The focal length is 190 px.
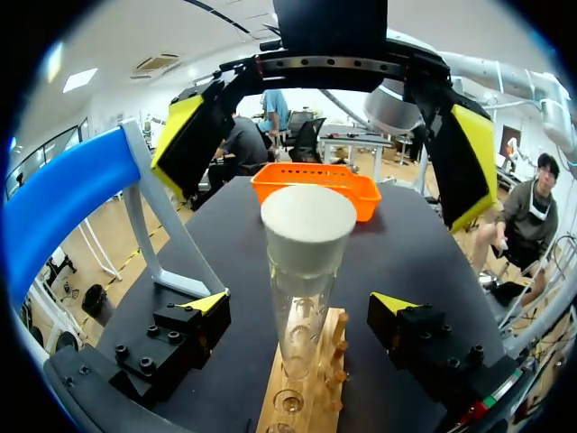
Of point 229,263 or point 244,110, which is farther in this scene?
point 244,110

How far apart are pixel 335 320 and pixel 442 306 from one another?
191mm

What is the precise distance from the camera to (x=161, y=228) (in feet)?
5.777

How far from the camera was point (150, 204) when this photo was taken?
0.551 ft

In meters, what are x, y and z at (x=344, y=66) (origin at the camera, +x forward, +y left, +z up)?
(0.080, -0.027, 0.092)

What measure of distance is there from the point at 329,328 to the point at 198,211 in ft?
1.490

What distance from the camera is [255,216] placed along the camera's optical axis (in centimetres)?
46.2

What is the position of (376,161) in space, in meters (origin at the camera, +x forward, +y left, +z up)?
(1.728, -0.784, 0.639)

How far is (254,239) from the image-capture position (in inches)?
15.28

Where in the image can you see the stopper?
[307, 224]

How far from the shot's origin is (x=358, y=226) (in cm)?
41.8

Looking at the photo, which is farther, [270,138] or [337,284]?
[270,138]

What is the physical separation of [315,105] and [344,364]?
5259mm

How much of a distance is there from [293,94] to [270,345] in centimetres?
530.8

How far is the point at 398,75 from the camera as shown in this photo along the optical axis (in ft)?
0.255

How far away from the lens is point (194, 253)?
21.6 cm

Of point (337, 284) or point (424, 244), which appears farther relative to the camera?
point (424, 244)

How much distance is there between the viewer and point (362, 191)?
1.682ft
